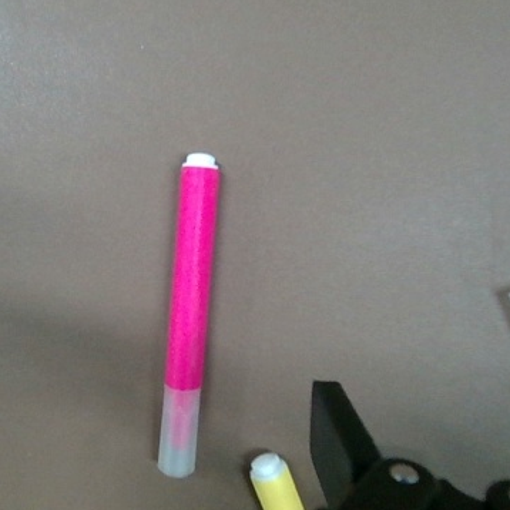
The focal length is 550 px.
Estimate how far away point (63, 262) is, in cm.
24.4
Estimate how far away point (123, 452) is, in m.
0.237
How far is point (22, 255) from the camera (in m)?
0.245
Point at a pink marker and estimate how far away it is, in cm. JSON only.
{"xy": [198, 203], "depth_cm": 22.7}
